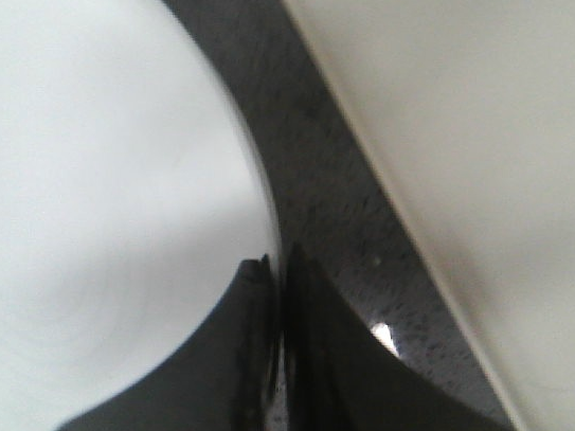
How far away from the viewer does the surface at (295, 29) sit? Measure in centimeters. ~20.2 centimeters
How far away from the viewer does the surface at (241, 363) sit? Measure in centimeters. ~7.7 centimeters
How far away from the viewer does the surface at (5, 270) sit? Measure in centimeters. ~16.7 centimeters
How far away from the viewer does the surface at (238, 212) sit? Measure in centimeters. ~14.7 centimeters
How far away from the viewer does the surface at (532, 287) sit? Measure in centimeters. ~18.6 centimeters
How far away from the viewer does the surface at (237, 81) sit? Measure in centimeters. ~20.9 centimeters
